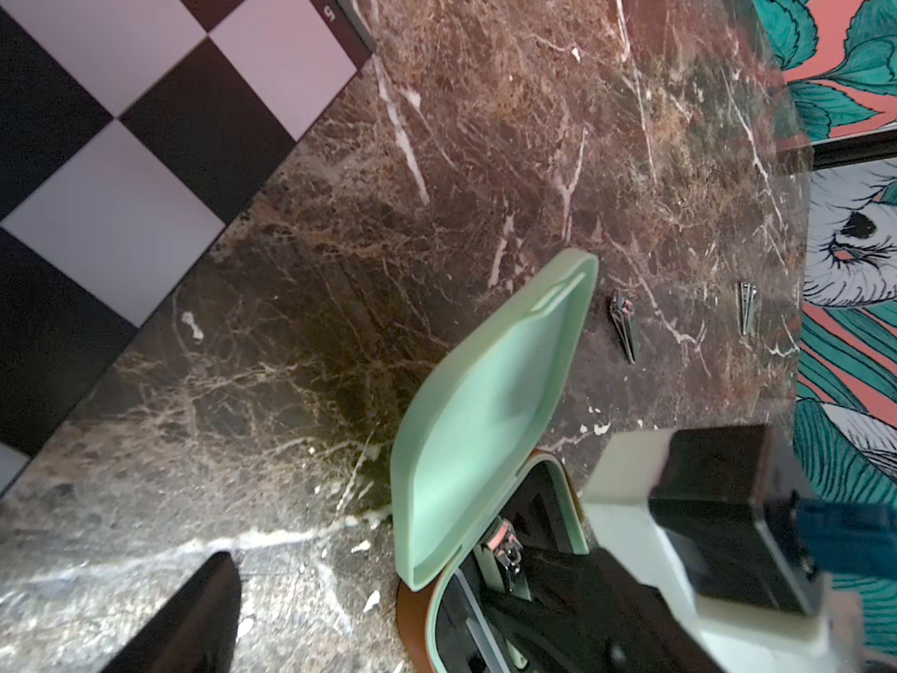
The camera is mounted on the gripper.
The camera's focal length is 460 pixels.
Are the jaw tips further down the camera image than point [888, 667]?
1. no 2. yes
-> 1
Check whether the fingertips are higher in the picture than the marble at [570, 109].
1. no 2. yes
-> 1
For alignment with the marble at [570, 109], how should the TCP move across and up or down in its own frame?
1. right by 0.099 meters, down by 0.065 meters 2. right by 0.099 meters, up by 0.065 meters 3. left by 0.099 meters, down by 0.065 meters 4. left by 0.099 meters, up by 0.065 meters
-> 2
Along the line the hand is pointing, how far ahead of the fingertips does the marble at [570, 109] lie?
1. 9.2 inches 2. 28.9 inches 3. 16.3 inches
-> 1
